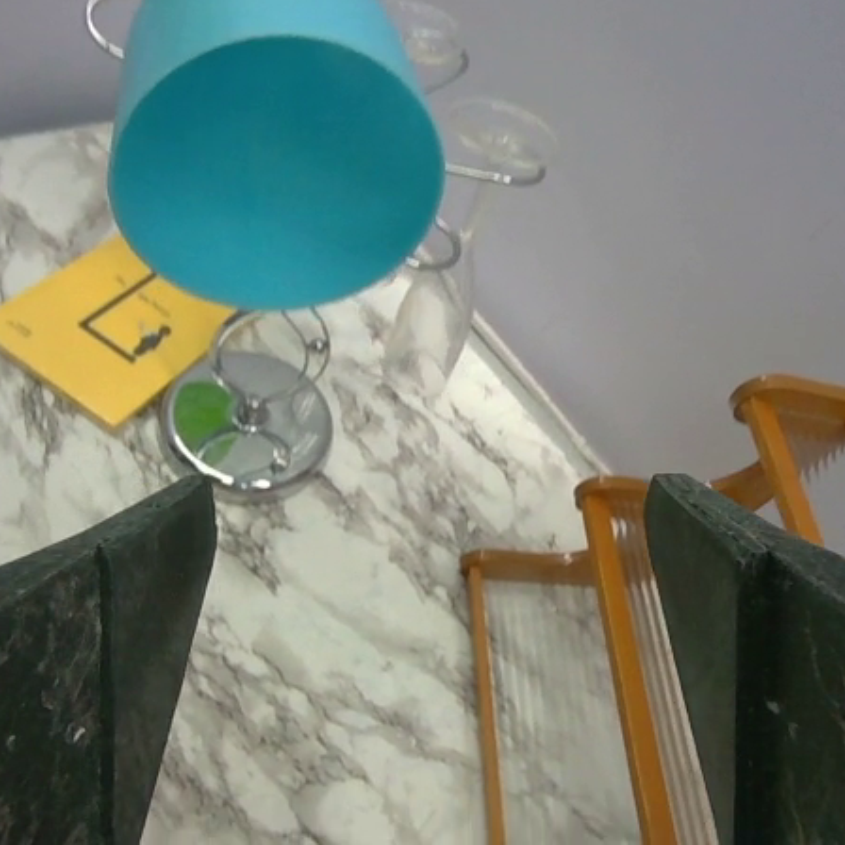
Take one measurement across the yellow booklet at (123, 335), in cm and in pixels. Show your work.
Actual span ≈ 14.5 cm
Edges: (45, 279), (177, 374)
Span in pixels = √((177 - 45)² + (374 - 279)²) = 163 px
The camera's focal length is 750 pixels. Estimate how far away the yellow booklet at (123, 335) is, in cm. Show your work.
Distance = focal length · actual span / span in pixels = 750 · 14.5 / 163 = 66.7 cm
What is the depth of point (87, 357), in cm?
62.1
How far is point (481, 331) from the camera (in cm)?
83.5
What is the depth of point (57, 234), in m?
0.70
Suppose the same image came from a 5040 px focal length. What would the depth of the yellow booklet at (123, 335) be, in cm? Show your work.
Distance = focal length · actual span / span in pixels = 5040 · 14.5 / 163 = 448.3 cm
